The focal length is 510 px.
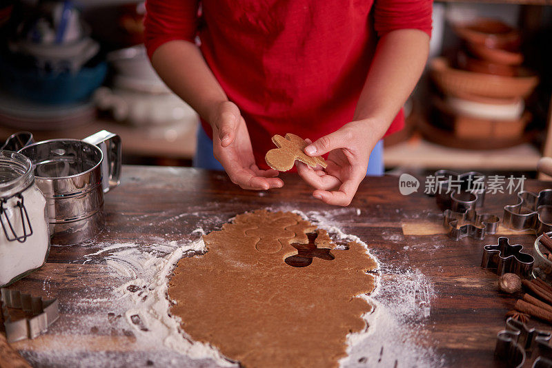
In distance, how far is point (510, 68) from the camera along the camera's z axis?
2.21 metres

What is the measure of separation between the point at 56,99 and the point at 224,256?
1548mm

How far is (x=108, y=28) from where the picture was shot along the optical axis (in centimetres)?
256

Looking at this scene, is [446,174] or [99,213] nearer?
[99,213]

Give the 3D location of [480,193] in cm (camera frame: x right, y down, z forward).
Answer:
(49, 2, 122)

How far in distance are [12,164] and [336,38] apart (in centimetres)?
78

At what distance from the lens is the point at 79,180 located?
1.00 m

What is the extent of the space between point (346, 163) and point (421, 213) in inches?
9.0

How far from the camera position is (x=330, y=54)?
1.28 m

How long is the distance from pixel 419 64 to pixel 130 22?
1497mm

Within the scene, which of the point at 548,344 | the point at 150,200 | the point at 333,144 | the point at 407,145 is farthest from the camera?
the point at 407,145

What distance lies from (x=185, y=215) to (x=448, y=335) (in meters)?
0.63

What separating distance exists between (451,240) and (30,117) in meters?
1.88

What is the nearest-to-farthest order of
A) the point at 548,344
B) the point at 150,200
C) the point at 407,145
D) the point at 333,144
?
the point at 548,344 → the point at 333,144 → the point at 150,200 → the point at 407,145

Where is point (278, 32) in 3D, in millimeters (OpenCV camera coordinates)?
(6, -368, 1242)

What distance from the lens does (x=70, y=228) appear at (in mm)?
1045

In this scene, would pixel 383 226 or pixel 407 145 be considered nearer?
pixel 383 226

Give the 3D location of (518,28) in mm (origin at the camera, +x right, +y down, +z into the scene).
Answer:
(1200, -770, 2533)

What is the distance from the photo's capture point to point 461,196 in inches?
48.4

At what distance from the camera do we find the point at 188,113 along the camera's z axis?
2.37 m

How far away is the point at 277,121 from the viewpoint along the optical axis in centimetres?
137

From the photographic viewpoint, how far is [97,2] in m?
2.52

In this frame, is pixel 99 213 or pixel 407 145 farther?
pixel 407 145
